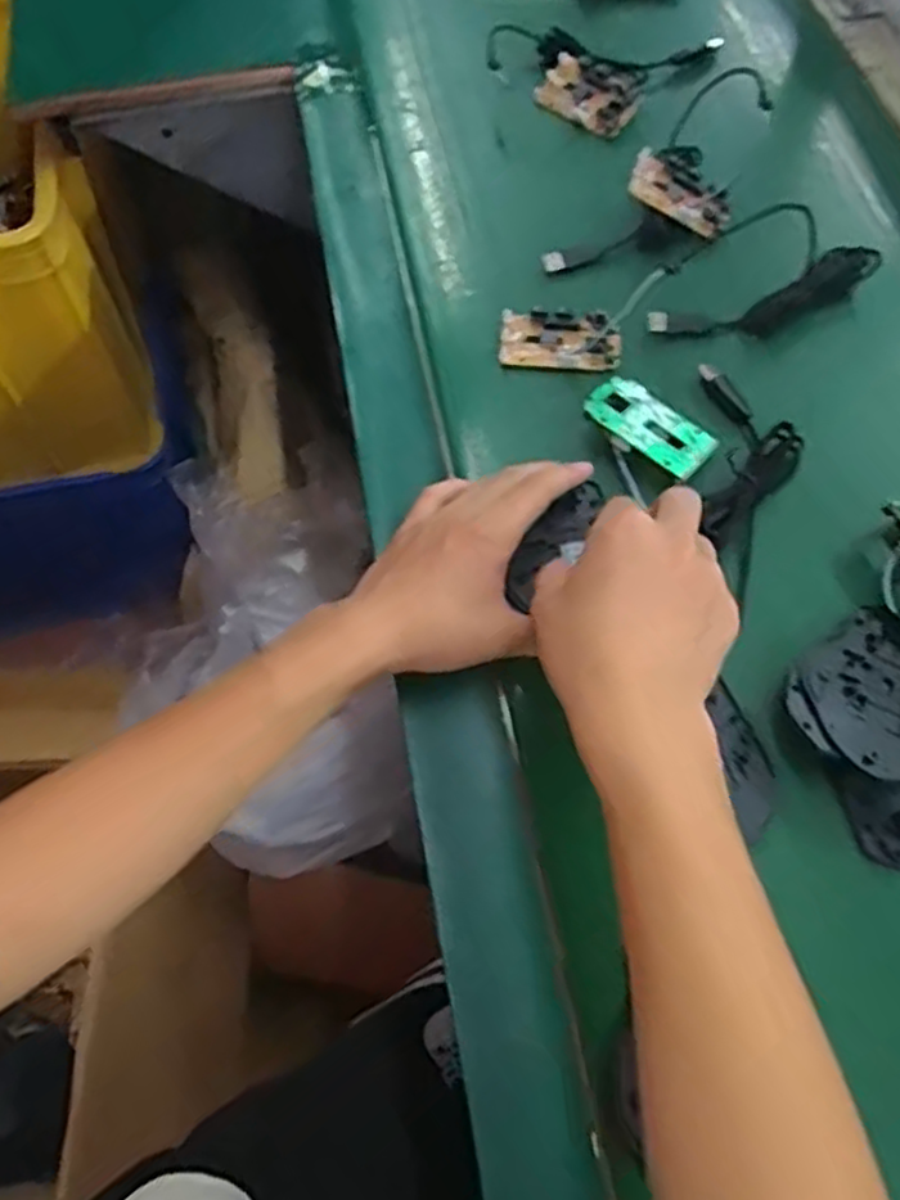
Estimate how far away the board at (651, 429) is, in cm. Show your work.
Edge pixels: (594, 388), (703, 465)
True size ~ 8.4 cm
Size in pixels = sqrt((703 - 594)**2 + (465 - 388)**2) = 133 px
Focal length ~ 880 px
Depth = focal length * true size / size in pixels = 880 * 8.4 / 133 = 55.6 cm
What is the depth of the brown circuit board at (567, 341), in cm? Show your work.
Edge pixels: (498, 337), (621, 344)
True size ~ 8.4 cm
Size in pixels = sqrt((621 - 498)**2 + (344 - 337)**2) = 123 px
Depth = focal length * true size / size in pixels = 880 * 8.4 / 123 = 60.1 cm
